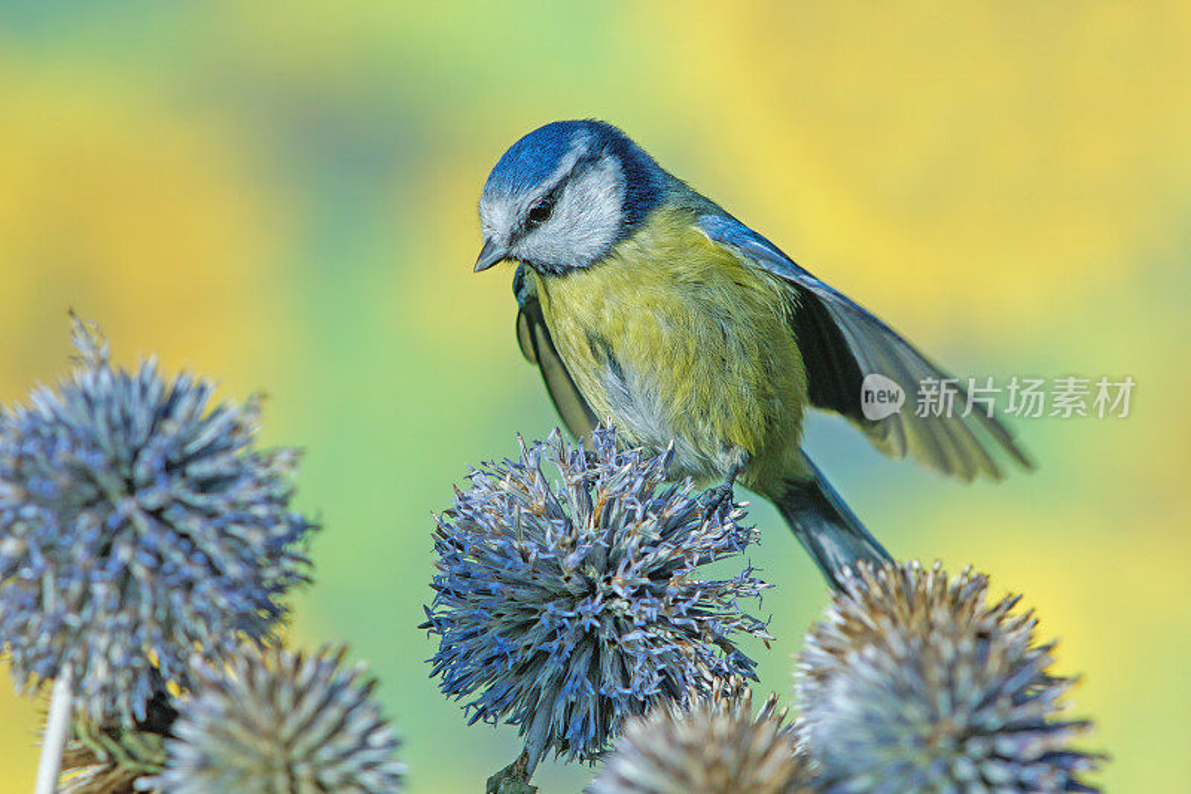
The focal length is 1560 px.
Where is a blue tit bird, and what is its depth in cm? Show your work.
Pixel: (703, 331)
Endpoints: (489, 179), (998, 478)
Span in the image = √((998 - 489)² + (478 - 179)²) = 590 px
Actual span ≈ 9.0 cm
Depth = focal length × actual span / span in the image = 1560 × 9.0 / 590 = 23.8 cm
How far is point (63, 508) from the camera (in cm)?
14.3
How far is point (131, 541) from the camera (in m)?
0.14
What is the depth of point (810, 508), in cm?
25.2
